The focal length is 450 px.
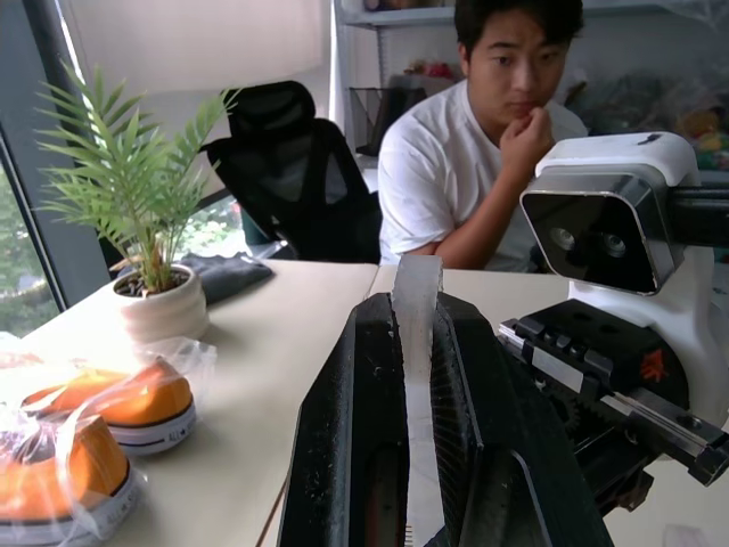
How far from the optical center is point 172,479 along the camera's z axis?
339mm

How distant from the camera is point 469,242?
32.41 inches

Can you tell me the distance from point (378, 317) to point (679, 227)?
0.091m

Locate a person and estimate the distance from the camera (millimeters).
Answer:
(491,172), 851 millimeters

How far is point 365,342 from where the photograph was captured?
77 millimetres

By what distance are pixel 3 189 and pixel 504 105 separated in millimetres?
1040

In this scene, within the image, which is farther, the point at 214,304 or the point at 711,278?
the point at 214,304

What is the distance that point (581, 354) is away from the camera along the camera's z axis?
128mm

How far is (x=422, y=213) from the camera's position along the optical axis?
2.804ft

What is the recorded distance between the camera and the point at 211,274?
0.597 meters

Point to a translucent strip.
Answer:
(415, 376)

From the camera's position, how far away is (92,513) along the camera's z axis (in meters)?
0.280

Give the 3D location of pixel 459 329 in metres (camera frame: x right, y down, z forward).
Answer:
(0.017, 0.010, 0.081)

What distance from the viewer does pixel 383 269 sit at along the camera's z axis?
0.688 metres

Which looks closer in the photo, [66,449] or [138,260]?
[66,449]

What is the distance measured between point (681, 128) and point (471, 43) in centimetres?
101.4

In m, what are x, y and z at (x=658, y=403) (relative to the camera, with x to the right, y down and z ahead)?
(0.077, 0.034, 0.117)

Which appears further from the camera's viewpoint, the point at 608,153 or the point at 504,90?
the point at 504,90

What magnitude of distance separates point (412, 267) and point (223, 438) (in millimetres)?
328
